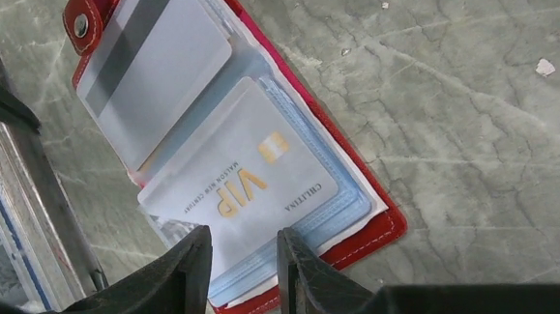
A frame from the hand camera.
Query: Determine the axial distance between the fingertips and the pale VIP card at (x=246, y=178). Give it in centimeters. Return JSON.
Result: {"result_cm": 1.7}
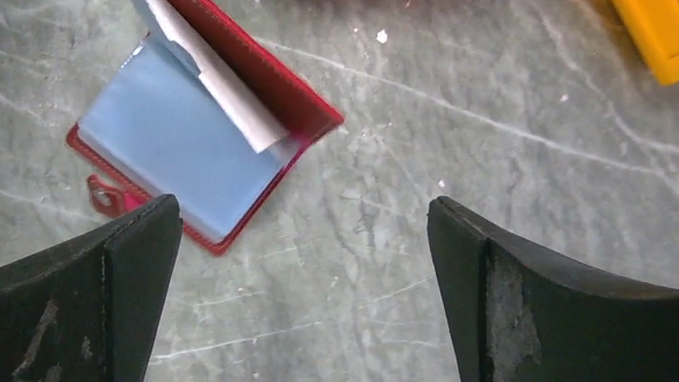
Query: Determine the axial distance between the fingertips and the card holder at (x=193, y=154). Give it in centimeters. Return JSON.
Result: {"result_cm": 5.8}
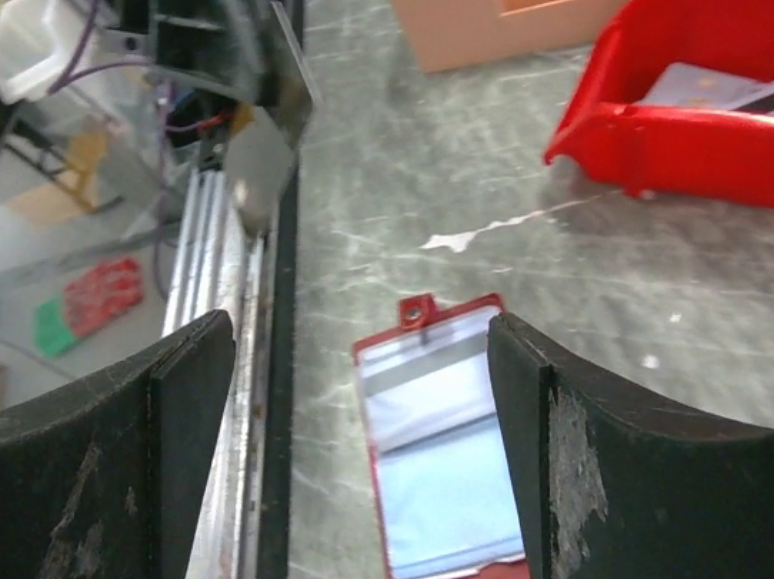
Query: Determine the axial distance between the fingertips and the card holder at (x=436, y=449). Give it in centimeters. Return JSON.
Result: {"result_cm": 3.3}
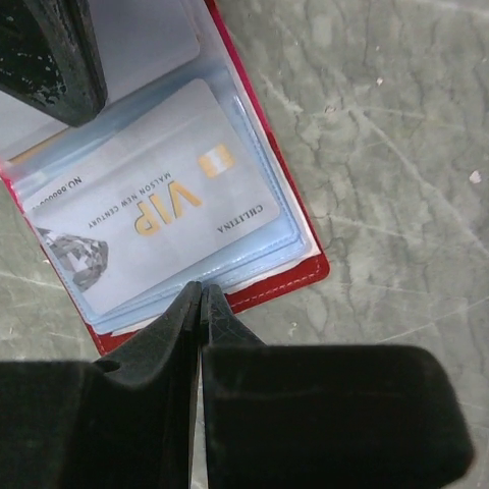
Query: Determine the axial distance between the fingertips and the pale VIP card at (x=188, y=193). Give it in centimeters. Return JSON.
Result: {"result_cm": 2.2}
